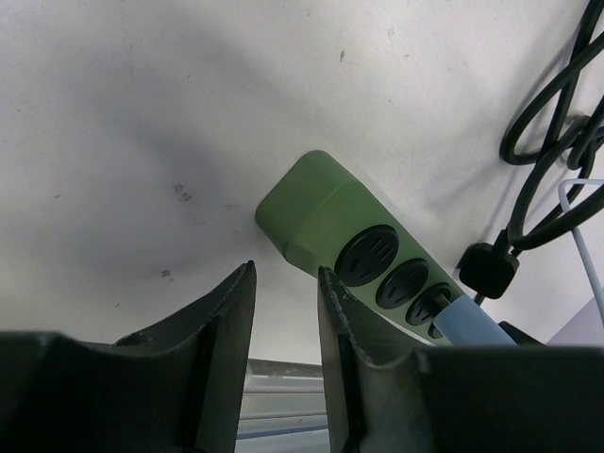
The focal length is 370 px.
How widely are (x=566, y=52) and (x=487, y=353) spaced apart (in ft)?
0.829

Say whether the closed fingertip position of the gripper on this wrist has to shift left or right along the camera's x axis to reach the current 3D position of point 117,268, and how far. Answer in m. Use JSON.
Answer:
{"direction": "left", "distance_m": 0.070}

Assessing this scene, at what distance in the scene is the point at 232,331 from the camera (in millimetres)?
104

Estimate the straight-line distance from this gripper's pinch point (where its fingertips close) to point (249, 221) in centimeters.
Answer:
3.5

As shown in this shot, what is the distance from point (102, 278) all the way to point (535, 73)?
0.250m

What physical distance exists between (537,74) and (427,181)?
0.087 m

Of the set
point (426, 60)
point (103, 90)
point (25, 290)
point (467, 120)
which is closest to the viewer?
point (103, 90)

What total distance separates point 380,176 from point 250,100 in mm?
86

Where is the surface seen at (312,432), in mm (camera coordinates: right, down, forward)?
(11, 189, 339)

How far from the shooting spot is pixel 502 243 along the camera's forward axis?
0.273m

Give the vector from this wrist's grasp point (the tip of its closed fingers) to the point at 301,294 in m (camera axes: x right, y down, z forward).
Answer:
(0.006, 0.022, 0.072)

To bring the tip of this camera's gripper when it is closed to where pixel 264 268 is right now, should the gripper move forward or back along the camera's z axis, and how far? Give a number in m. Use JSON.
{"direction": "forward", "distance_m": 0.044}

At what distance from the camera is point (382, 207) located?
6.48 inches

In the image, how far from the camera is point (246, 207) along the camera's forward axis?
166 mm

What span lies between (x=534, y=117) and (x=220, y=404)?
24.9cm

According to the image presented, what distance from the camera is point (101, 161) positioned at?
126mm

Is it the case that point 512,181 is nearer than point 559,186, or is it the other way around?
point 512,181

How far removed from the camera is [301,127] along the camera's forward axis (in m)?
0.156

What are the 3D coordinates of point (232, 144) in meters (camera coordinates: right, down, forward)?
(-0.027, -0.033, 0.145)

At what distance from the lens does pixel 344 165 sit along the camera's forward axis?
0.589ft

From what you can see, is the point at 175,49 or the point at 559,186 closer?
the point at 175,49

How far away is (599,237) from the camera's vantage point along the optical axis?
1.444 feet

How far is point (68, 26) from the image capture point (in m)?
0.102

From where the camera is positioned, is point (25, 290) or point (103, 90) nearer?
point (103, 90)

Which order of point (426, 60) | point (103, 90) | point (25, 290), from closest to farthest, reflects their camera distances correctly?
point (103, 90) → point (25, 290) → point (426, 60)

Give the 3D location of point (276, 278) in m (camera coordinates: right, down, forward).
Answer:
(-0.013, 0.027, 0.202)

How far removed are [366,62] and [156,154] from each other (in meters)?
0.092
